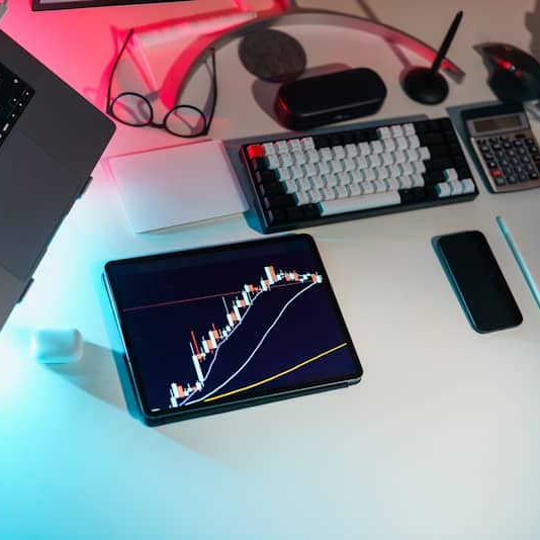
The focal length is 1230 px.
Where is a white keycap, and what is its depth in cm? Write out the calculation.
Location: (359, 203)
Endpoints: (321, 208), (400, 197)
Apparent span = sqrt((400 - 321)**2 + (208 - 197)**2) = 80 px
Actual span ~ 10.6 cm
Distance = focal length * actual span / apparent span = 1230 * 10.6 / 80 = 163.0 cm
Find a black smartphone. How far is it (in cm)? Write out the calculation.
Location: (478, 281)
Endpoints: (452, 234), (504, 328)
Apparent span = sqrt((504 - 452)**2 + (328 - 234)**2) = 107 px
Actual span ~ 14.2 cm
Distance = focal length * actual span / apparent span = 1230 * 14.2 / 107 = 163.2 cm
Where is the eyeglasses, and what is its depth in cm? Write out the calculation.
Location: (145, 111)
Endpoints: (106, 92), (210, 122)
Apparent span = sqrt((210 - 106)**2 + (122 - 92)**2) = 108 px
Actual span ~ 14.4 cm
Distance = focal length * actual span / apparent span = 1230 * 14.4 / 108 = 164.0 cm
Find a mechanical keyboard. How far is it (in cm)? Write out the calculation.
Location: (357, 173)
Endpoints: (252, 185), (464, 161)
Apparent span = sqrt((464 - 252)**2 + (185 - 161)**2) = 213 px
Actual span ~ 28.5 cm
Distance = focal length * actual span / apparent span = 1230 * 28.5 / 213 = 164.6 cm
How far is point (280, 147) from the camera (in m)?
1.627
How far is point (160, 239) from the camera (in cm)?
156.6
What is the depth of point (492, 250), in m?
1.679
